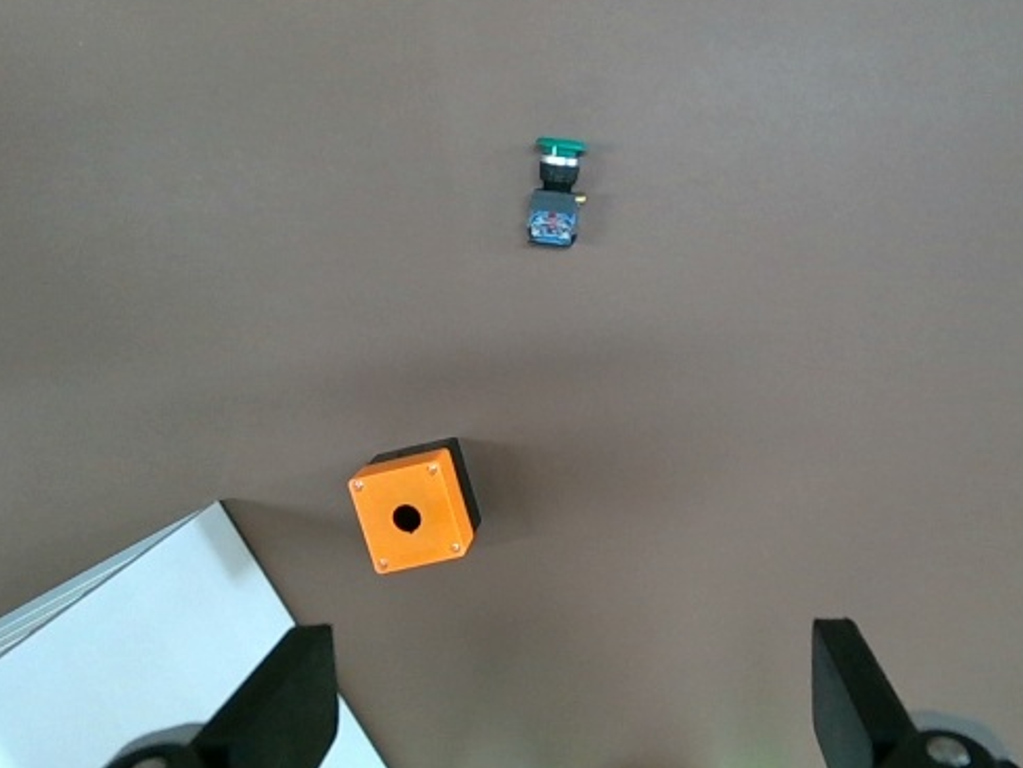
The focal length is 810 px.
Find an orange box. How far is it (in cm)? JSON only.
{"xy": [411, 494], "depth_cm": 60.5}
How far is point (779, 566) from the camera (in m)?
0.674
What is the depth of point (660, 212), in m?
0.626
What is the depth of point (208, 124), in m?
0.624
